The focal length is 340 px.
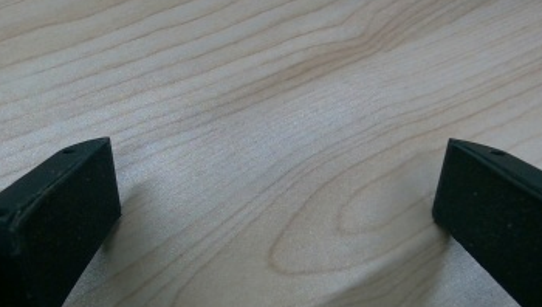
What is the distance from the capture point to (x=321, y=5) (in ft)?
0.429

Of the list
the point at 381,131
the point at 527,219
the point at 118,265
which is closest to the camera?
the point at 527,219

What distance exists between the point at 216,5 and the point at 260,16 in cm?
1.8

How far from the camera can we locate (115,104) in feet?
0.351

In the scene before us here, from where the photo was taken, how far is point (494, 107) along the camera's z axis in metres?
0.117

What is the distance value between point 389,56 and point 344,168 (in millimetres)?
48

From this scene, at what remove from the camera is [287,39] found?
123 millimetres

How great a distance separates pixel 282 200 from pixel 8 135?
89 mm

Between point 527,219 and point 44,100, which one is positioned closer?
point 527,219

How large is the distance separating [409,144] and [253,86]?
54mm

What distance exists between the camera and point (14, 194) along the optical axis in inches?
2.14

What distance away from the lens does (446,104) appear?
0.116 meters

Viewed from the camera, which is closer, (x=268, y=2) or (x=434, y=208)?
(x=434, y=208)

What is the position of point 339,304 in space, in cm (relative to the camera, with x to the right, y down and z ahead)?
(1.8, 3.9, 8.9)

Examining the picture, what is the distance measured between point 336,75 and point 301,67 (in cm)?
1.3

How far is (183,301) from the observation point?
86 millimetres

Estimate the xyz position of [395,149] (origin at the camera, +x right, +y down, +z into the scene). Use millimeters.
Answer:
(39, -1, 108)

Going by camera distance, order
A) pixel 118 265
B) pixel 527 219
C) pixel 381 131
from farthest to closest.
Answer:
pixel 381 131, pixel 118 265, pixel 527 219

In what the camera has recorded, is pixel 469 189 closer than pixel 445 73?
Yes

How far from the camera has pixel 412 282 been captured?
9.2cm

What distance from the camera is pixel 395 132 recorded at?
110 mm

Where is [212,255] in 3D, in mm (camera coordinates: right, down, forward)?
(-16, 28, 91)

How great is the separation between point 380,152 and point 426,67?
4.0 cm
